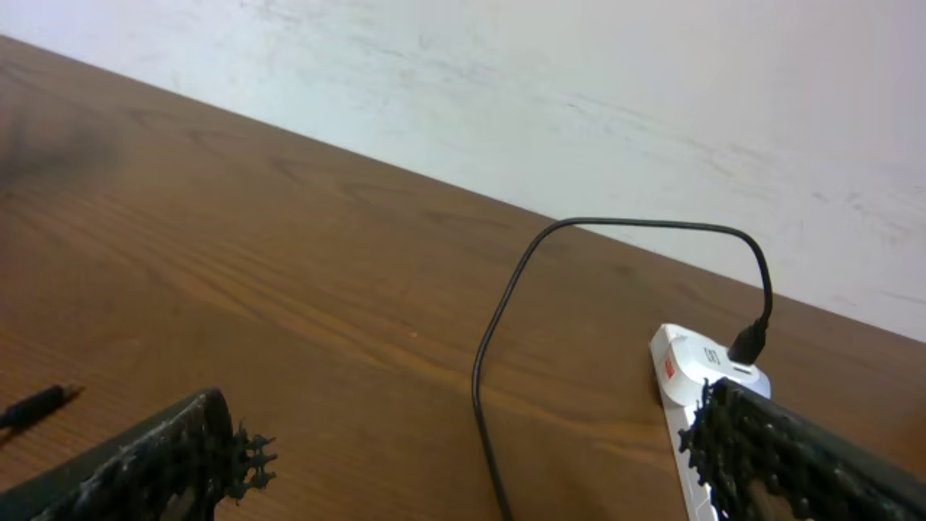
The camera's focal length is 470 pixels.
Prompt: Determine the axial distance between the fingertips and the white adapter at (689, 356).
(1) 20.3 centimetres
(2) 11.8 centimetres
(3) 34.8 centimetres
Response: 1

Prompt: How much left-right adjustment before the fingers are lined up with the white adapter at (689, 356)?
(1) 16.3 centimetres to the right
(2) 16.3 centimetres to the left
Response: 1

